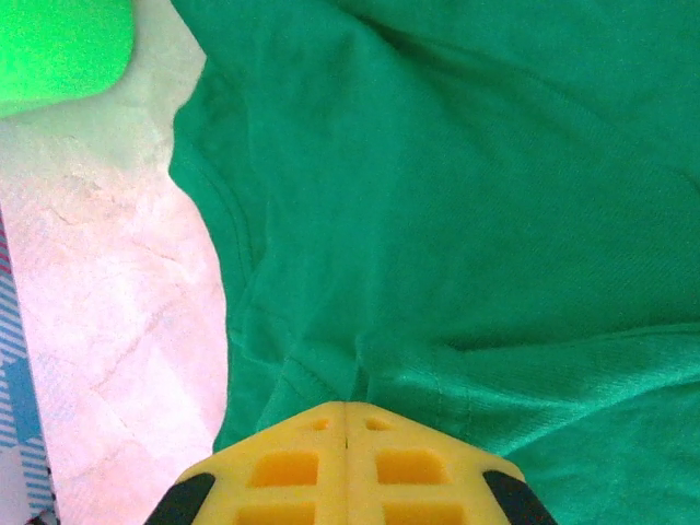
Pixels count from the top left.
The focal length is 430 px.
> Could you check which is nearer to the camera, pixel (621, 174) or pixel (26, 147)?
Pixel (621, 174)
> Which lies at a shorter distance from the camera: pixel (94, 321) or pixel (70, 488)?
Pixel (94, 321)
> how far is pixel (26, 147) from pixel (621, 174) in real life
13.8 inches
